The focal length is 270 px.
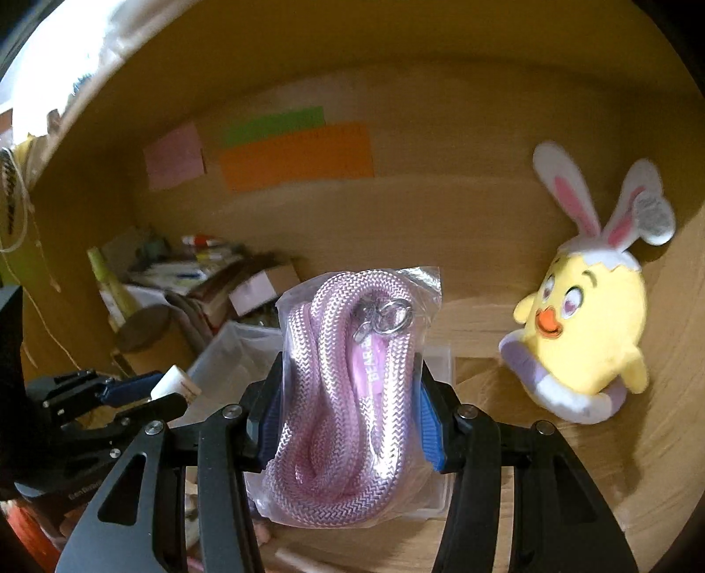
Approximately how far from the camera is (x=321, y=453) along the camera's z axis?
94 mm

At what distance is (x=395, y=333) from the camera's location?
0.108 metres

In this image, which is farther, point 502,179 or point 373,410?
point 502,179

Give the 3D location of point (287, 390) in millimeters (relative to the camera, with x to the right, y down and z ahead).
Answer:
(-26, 41, 108)

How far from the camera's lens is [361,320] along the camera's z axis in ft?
0.397

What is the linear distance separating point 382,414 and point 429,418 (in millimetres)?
22

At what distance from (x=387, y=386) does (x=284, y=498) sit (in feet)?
0.201

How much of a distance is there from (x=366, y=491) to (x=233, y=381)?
10.73 inches

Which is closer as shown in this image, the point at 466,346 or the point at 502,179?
the point at 502,179

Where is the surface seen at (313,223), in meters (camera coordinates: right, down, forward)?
(-0.043, -0.087, 0.335)

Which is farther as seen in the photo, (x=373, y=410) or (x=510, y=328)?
(x=510, y=328)

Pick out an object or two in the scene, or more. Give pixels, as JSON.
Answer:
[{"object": "bagged pink rope", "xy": [348, 392]}]

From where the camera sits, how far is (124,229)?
38.0cm

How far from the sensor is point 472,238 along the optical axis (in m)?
0.291

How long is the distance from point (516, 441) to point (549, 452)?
0.012m

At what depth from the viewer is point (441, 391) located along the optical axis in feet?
0.290

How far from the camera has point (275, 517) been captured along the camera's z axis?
0.077 m

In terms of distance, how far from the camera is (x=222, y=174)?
0.325 meters
